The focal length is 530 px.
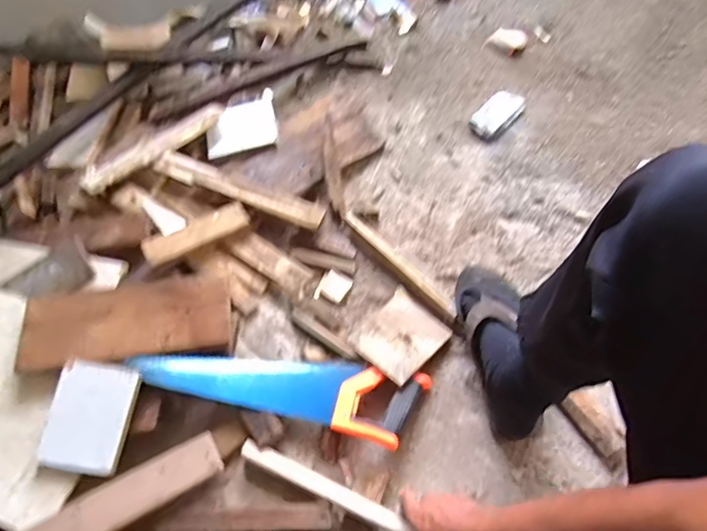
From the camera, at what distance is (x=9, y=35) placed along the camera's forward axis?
129.3 centimetres

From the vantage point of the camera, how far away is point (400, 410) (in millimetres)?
785

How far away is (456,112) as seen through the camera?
3.670 feet

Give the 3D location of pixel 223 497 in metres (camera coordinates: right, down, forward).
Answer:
(-0.173, 0.311, 0.730)

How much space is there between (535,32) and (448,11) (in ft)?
0.72

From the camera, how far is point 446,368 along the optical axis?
2.743 ft

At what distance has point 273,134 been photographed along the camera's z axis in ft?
3.44

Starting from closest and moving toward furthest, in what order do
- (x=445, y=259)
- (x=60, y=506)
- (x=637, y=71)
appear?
(x=60, y=506), (x=445, y=259), (x=637, y=71)

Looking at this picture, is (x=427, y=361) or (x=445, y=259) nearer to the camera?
(x=427, y=361)

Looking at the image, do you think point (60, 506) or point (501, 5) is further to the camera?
point (501, 5)

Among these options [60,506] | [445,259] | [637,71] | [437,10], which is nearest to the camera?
[60,506]

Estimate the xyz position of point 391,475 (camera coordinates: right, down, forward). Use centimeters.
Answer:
(5.7, 30.3, 76.5)

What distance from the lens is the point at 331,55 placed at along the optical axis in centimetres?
123.3

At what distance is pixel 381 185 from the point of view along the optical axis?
104.1 cm

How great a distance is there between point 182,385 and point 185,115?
1.937ft

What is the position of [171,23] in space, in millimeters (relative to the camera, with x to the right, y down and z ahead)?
(-422, -564, 1278)

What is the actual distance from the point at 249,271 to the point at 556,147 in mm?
655

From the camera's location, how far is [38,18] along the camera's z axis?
4.271ft

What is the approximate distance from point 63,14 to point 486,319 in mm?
1230

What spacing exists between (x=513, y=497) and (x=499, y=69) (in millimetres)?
883

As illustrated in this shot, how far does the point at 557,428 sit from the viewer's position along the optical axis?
2.546ft

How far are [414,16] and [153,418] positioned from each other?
1053 mm

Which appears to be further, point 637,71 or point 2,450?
point 637,71
